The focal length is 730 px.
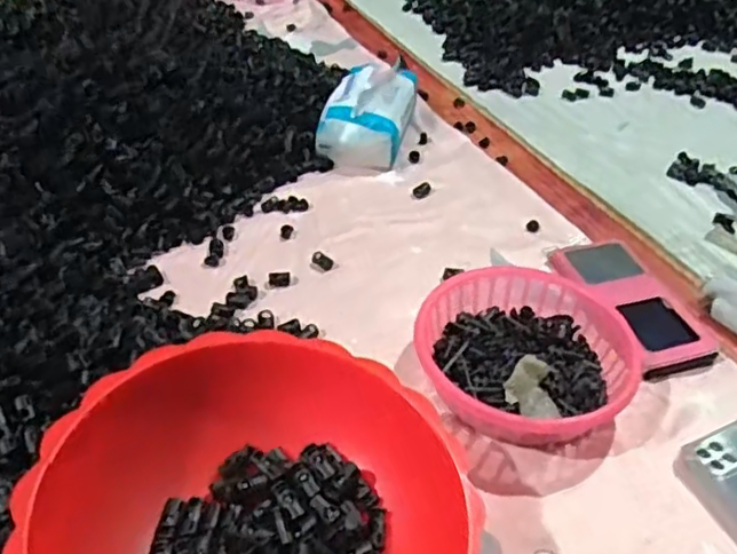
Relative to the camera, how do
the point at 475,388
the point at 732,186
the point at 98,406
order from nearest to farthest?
the point at 98,406
the point at 475,388
the point at 732,186

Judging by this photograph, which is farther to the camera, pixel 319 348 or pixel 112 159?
pixel 112 159

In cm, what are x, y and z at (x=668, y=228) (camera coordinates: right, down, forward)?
(31.3, -5.1, 75.6)

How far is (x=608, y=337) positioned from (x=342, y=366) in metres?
0.256

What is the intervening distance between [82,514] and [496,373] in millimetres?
310

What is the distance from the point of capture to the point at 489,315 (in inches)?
24.56

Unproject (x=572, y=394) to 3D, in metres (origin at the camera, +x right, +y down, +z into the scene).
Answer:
(0.157, 0.090, 0.559)

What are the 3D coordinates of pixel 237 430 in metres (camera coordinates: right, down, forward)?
(-0.088, 0.103, 0.487)

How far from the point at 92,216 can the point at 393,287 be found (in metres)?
0.287

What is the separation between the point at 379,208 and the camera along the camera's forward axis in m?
0.757

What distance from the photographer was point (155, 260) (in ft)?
2.225

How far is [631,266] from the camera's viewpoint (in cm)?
67.8

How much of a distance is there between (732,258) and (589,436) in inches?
11.11

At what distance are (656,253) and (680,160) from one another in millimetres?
196

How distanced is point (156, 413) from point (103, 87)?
41.9 cm

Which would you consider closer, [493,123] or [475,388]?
[475,388]

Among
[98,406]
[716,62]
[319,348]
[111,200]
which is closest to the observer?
[98,406]

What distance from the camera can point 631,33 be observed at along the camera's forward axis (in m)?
1.153

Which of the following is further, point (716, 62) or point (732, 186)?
point (716, 62)

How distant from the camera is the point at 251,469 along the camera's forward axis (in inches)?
18.29

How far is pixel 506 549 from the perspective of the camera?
47.4cm

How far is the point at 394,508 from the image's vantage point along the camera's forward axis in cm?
46.0

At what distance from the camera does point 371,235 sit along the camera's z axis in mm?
722
